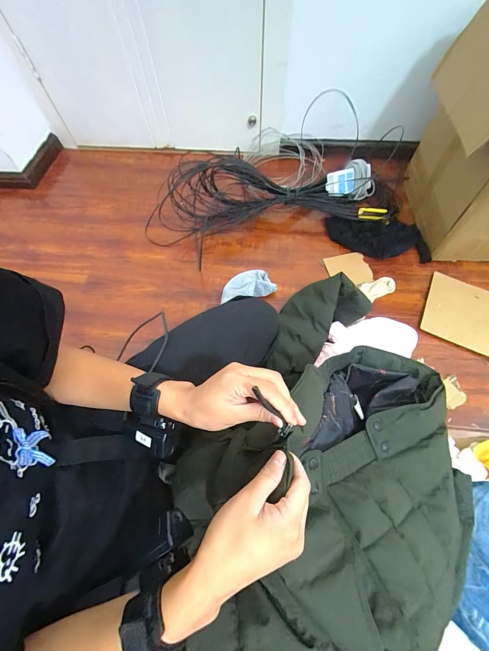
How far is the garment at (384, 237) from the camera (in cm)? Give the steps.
Edge pixels: (327, 234), (425, 242)
True span ≈ 32.6 cm
Span in the image = sqrt((425 - 327)^2 + (242 - 234)^2) = 98 px
Focal length ≈ 270 px
Distance from the camera = focal length * true span / span in the image = 270 * 32.6 / 98 = 89.8 cm
